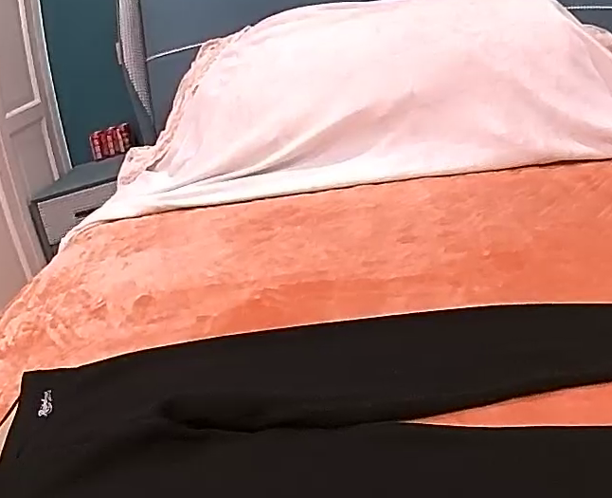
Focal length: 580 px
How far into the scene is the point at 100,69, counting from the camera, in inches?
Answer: 87.3 in
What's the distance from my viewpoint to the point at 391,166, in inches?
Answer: 47.6 in
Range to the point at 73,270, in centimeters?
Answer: 110.5 cm
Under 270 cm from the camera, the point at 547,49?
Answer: Yes
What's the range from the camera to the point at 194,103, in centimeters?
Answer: 157.9 cm
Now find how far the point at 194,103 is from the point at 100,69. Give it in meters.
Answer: 0.904 m
